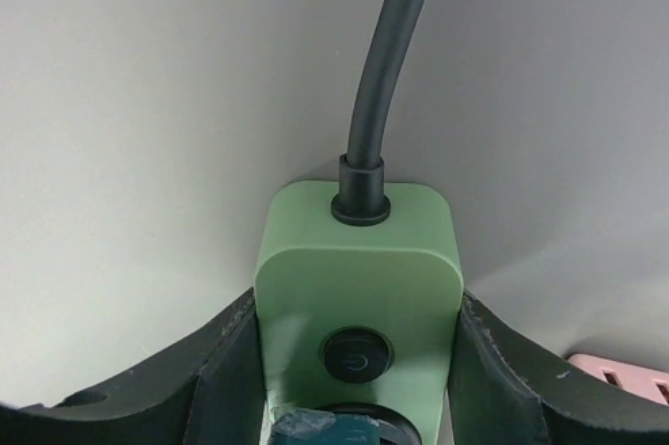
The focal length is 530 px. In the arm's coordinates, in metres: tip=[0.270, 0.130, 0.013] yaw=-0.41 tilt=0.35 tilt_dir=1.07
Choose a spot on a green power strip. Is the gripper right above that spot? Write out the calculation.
Green power strip: pixel (329, 276)
Where the gripper would land: (356, 298)
Gap right in the image ≈ -0.006 m
Gap up in the image ≈ 0.028 m
Image right, in the arm's axes = (cos(yaw), sin(yaw)) = (cos(-0.41), sin(-0.41)) = (0.917, -0.399)
Image up, in the arm's axes = (-sin(yaw), cos(yaw)) = (0.399, 0.917)
Move = gap right × image right + gap up × image up = -0.006 × (0.917, -0.399) + 0.028 × (0.399, 0.917) = (0.006, 0.028) m
Target = tip + move = (0.270, 0.130) + (0.006, 0.028) = (0.276, 0.158) m
Length of the move = √(0.006² + 0.028²) = 0.029 m
Lined up (within 0.02 m)? 0.029 ≥ 0.02, so no
